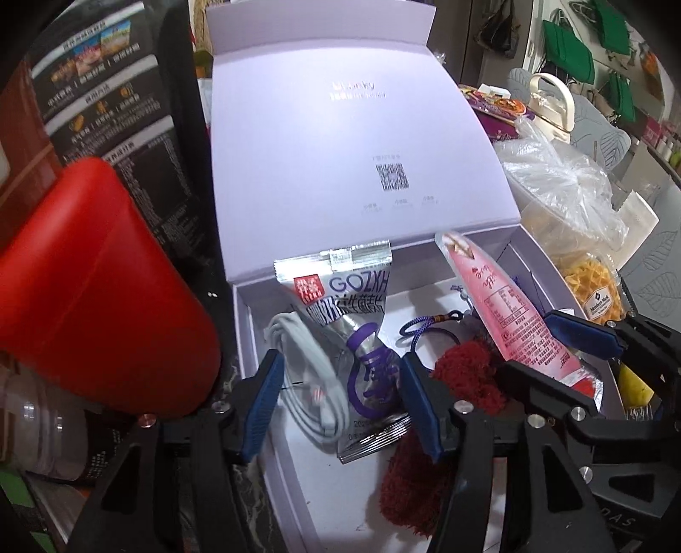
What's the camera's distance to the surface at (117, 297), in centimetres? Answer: Roughly 7.5 cm from the viewpoint.
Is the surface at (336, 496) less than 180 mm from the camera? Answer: Yes.
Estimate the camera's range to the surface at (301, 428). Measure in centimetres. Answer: 14.2 cm or so.
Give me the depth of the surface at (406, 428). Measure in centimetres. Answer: Maybe 13.2 cm.
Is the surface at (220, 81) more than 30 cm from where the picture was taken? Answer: No.
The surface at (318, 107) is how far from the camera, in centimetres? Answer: Looks like 15.3 cm.
